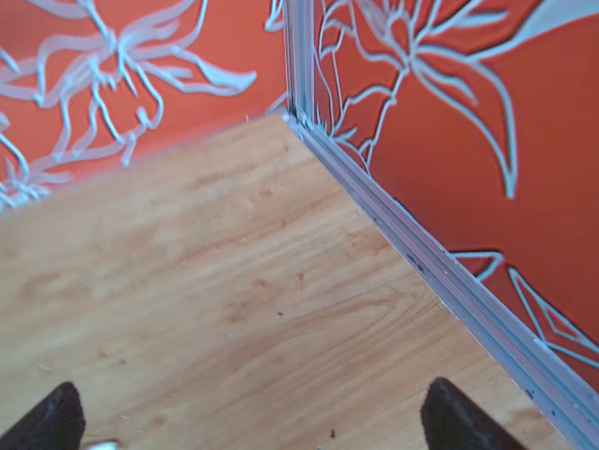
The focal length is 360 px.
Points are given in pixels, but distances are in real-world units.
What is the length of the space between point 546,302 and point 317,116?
1.286ft

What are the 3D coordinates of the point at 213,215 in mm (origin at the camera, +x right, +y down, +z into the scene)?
(-108, -13, 431)

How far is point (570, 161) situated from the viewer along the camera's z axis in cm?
28.6

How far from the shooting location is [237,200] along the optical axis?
44.5 cm

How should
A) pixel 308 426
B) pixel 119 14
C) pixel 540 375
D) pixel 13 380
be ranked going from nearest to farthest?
pixel 308 426 < pixel 13 380 < pixel 540 375 < pixel 119 14

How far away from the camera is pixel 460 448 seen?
3.52 inches

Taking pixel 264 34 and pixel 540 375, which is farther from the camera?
pixel 264 34

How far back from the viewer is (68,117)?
17.68 inches

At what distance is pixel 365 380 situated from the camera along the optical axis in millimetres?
308

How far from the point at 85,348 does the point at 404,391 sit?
28.5cm

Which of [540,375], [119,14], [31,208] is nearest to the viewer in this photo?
[540,375]

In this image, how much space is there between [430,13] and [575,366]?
0.317 meters

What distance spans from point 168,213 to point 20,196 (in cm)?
25.2

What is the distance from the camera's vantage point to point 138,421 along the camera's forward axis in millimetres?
289

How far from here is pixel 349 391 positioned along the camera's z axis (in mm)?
303

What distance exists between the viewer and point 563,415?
1.131 ft

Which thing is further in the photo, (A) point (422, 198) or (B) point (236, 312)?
(A) point (422, 198)

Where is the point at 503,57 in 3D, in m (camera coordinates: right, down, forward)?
(0.158, -0.124, 0.294)

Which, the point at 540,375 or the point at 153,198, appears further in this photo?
the point at 153,198

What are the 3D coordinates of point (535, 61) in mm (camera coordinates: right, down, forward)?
(169, -113, 277)

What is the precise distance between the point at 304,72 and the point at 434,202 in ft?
0.927

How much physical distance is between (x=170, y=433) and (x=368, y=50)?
0.421m

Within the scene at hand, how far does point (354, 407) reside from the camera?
297 millimetres
